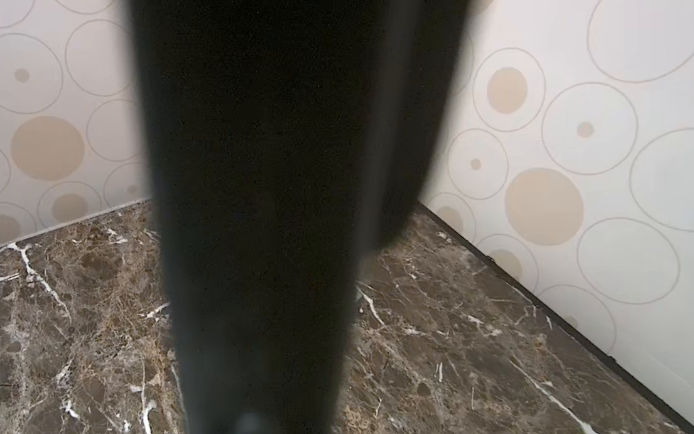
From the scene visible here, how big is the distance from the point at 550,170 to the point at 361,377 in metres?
0.362

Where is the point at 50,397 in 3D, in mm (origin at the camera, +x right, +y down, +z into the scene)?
(-335, 192, 413)

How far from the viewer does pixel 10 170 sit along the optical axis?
56.6 centimetres

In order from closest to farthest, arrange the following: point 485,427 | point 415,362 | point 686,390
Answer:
point 485,427 → point 415,362 → point 686,390

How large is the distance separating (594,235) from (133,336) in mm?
601

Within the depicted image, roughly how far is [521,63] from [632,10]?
12.4 centimetres

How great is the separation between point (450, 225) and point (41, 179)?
675 mm

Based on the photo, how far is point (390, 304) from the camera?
60.2cm

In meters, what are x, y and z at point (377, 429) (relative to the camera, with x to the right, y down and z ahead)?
(0.030, 0.220, 0.468)

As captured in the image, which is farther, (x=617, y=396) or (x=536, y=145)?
(x=536, y=145)

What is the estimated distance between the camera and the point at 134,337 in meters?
0.487

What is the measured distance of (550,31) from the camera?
0.584 m

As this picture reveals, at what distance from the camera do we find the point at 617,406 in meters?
0.550

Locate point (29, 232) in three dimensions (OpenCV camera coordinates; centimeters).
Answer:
(-54.0, 2.4, 62.8)

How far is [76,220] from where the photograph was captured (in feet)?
2.204

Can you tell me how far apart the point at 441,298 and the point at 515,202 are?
0.579ft

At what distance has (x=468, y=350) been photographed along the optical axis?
0.571 meters

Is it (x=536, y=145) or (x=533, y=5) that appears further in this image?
(x=536, y=145)

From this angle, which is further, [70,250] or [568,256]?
[568,256]

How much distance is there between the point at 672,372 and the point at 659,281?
110 millimetres

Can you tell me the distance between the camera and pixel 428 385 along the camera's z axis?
1.710 ft

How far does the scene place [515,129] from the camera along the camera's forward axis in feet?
2.143

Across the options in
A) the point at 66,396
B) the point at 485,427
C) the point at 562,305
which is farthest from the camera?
the point at 562,305
